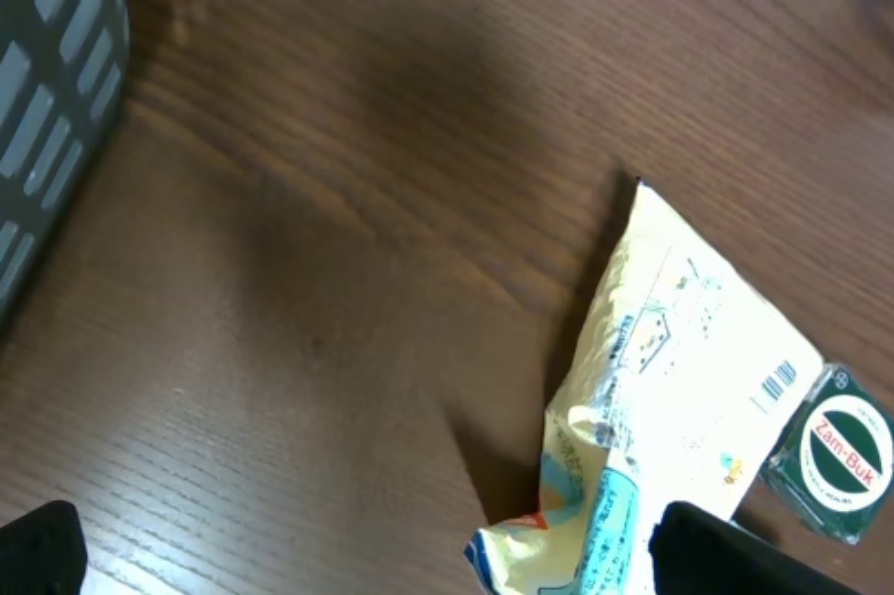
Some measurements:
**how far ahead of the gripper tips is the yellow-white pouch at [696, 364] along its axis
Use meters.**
Around 0.145 meters to go.

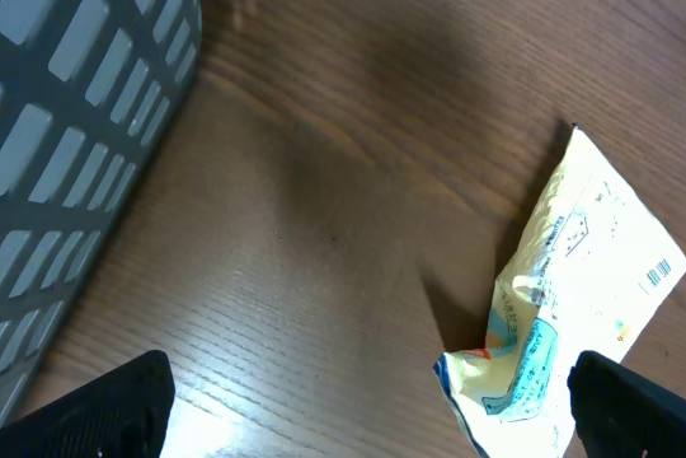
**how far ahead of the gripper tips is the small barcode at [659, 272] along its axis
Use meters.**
Around 0.156 meters to go.

